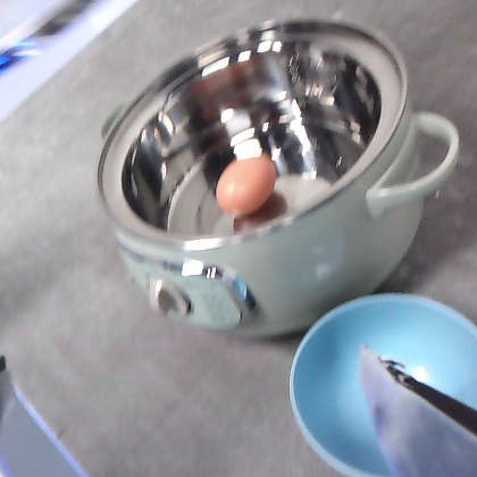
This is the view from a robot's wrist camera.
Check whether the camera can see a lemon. No
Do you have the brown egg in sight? Yes
